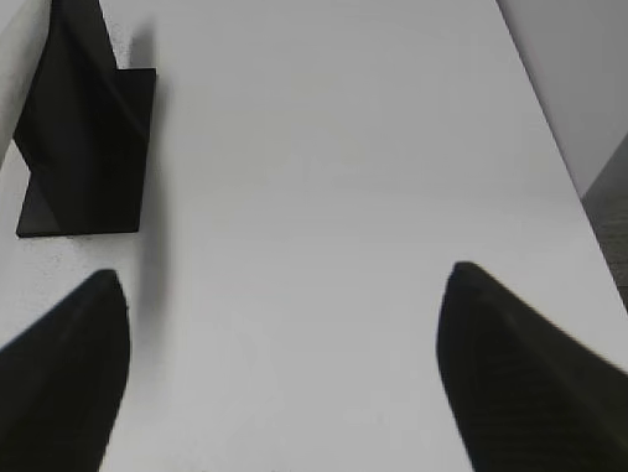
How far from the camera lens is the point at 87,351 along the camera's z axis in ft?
0.317

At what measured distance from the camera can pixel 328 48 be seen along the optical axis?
50.6 cm

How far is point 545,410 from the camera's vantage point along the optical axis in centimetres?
8.1

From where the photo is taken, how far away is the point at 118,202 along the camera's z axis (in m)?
0.408

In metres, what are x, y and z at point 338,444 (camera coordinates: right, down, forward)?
(0.013, 0.111, 0.338)

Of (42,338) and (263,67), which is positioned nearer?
(42,338)

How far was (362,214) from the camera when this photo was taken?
1.368 ft

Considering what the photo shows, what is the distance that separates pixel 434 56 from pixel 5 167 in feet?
1.134

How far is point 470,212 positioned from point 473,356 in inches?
12.91

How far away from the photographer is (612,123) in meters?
0.390

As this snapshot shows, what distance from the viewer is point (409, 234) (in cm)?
41.0

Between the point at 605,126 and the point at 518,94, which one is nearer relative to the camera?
the point at 605,126

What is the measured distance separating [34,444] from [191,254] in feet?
1.048

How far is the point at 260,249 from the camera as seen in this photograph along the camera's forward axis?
39.9cm

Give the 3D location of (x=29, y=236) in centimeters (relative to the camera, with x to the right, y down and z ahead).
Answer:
(-18.7, 0.0, 39.6)

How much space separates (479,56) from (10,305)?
1.314ft

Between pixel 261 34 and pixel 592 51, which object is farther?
pixel 261 34

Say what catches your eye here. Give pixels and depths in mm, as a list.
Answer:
- stand (82, 125): 373 mm
